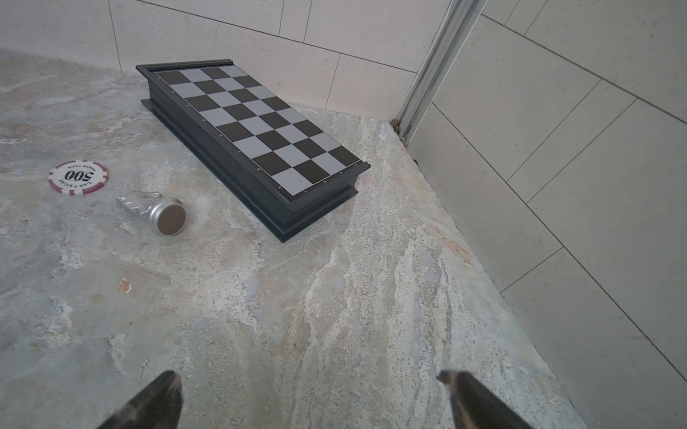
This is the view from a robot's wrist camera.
Prompt: Give the depth of point column 187, row 243 relative to the camera.
Response: 214 mm

Prompt: Give the depth of point column 364, row 345 relative to the camera.
Response: 213 mm

Prompt: Give the depth of point column 25, row 389 relative to the camera.
Response: 123 mm

Prompt: Give the depth of point column 301, row 365 relative to the camera.
Response: 186 mm

Prompt: Give the depth of point column 349, row 172 relative to the camera.
Response: 292 mm

Prompt: Give the depth of point column 495, row 11 relative to the camera.
Response: 417 mm

Prompt: Point column 259, row 394 is how far from the camera?
Response: 164 mm

